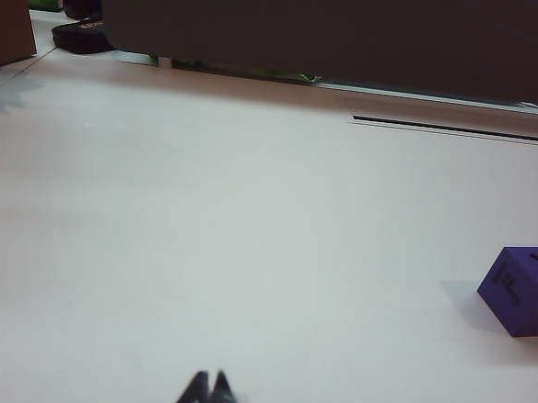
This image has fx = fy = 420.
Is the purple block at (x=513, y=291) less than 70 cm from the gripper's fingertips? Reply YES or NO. YES
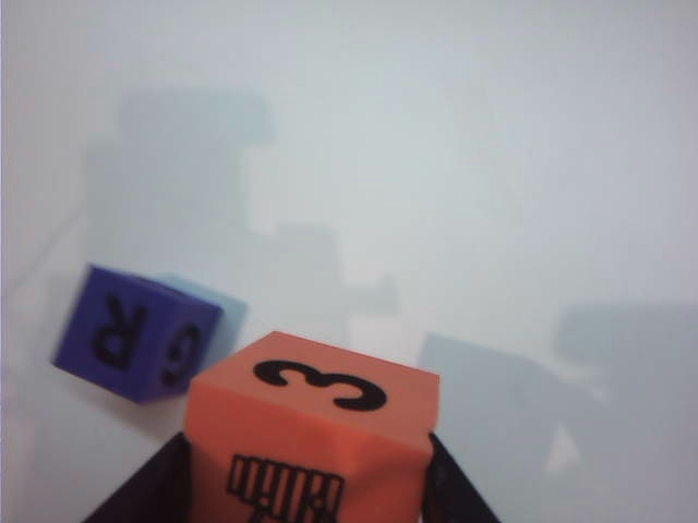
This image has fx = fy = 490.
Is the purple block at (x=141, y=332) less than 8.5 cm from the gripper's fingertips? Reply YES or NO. NO
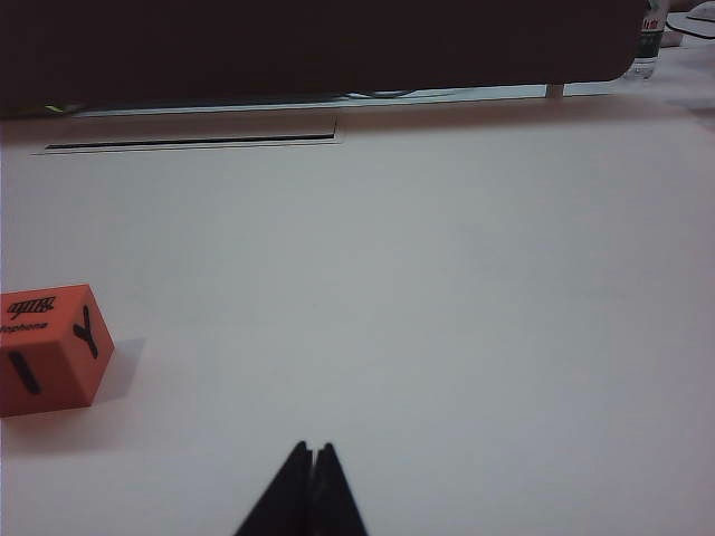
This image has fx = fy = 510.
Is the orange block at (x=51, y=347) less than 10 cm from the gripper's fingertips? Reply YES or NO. NO
